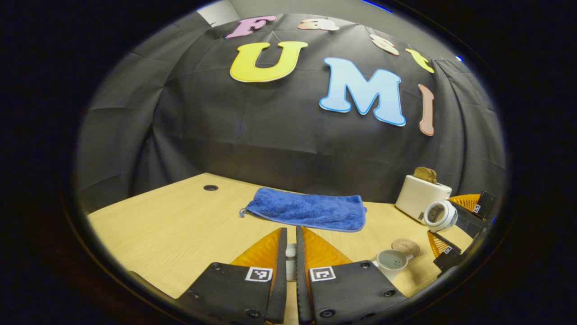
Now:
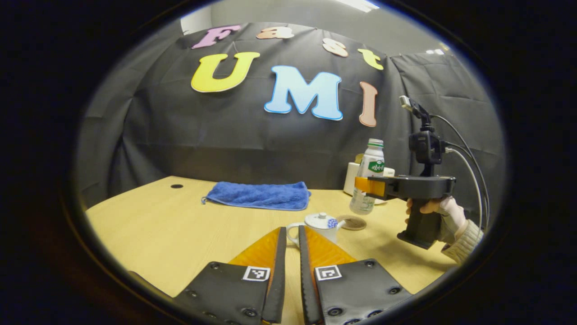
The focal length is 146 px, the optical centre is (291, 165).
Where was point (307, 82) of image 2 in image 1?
[366, 78]
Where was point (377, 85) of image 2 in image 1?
[432, 89]
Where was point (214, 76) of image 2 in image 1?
[257, 64]
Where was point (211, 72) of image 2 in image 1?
[253, 61]
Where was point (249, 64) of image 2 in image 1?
[297, 54]
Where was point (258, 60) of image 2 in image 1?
[305, 51]
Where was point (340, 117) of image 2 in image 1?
[403, 122]
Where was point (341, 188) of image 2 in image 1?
[393, 202]
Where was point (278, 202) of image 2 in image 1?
[332, 221]
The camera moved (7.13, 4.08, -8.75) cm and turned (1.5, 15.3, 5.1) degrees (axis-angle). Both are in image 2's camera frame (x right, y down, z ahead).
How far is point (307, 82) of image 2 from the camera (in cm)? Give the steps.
Same point in image 1: (366, 78)
Lens distortion: too large to triangulate
Estimated depth ≈ 62.5 cm
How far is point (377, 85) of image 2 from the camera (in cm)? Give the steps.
Same point in image 1: (432, 89)
Lens distortion: too large to triangulate
Estimated depth ≈ 65.3 cm
